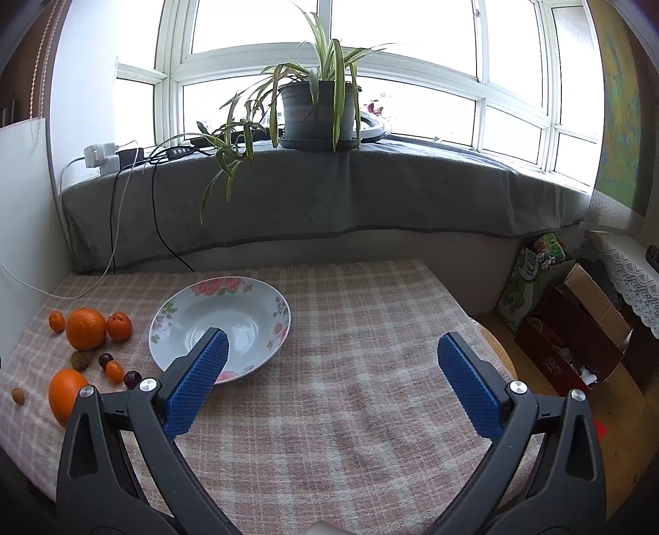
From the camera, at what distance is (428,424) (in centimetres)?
19.2

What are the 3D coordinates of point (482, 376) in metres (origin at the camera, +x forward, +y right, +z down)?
(0.070, 0.052, 0.040)

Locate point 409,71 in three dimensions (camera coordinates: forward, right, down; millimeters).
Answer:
(923, 373, -897)

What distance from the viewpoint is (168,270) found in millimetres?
432

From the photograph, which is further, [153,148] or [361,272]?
[153,148]

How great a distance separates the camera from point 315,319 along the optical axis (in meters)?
0.33

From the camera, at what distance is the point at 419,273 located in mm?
419

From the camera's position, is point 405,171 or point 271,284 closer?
point 271,284

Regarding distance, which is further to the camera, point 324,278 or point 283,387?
point 324,278

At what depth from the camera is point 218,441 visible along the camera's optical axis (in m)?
0.17

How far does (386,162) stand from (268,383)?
0.38 m

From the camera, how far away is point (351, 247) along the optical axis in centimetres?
47.2

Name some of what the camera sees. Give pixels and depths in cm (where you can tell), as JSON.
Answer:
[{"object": "grey blanket", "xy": [329, 197], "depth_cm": 40.5}, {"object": "pink-and-cream checked cloth", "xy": [350, 370], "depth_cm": 25.4}, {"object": "bay window", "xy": [412, 49]}, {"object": "grey pot", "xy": [314, 109], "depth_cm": 35.2}]

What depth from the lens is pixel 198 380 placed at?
77 millimetres

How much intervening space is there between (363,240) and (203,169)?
0.31 meters

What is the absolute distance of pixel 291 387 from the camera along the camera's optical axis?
0.23 metres

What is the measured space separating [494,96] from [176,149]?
156.0cm

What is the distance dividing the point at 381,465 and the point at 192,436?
6.80 inches
